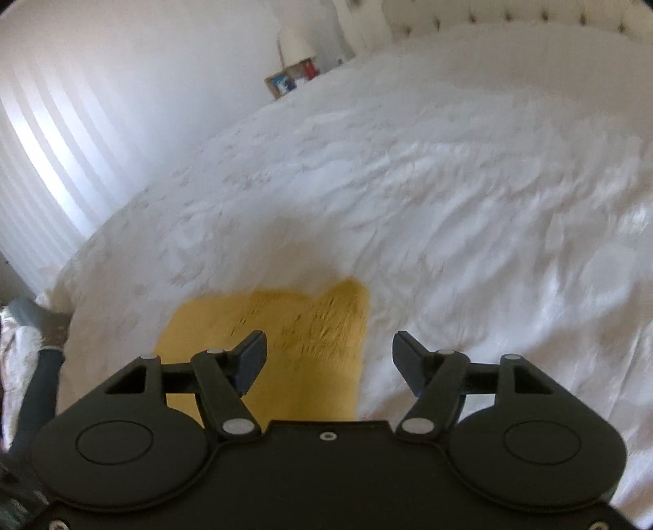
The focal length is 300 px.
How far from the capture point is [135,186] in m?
1.167

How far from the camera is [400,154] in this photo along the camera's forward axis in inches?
14.61

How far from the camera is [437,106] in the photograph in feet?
1.489

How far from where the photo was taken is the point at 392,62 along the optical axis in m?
0.773

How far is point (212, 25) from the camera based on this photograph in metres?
1.078

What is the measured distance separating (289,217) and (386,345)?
0.711 feet

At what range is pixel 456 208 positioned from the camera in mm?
269

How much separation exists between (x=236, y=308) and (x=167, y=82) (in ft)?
4.714

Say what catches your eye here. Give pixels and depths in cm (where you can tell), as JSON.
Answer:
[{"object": "tufted headboard", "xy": [509, 16]}, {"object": "lamp", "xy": [294, 44], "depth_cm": 122.9}, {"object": "white bedspread", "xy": [469, 195], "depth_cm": 27.4}]

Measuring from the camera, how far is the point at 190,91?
118.6 cm

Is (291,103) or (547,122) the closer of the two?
(547,122)

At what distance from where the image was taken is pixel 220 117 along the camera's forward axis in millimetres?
1342

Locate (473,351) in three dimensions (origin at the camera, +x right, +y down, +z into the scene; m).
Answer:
(0.094, 0.053, 0.177)

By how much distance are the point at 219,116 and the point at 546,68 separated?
1445 millimetres

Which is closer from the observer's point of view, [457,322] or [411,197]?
[457,322]

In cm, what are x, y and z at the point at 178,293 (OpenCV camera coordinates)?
(-19.0, 2.8, 34.0)

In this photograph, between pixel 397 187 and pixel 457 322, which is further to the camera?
pixel 397 187

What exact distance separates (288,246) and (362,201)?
9.6 cm
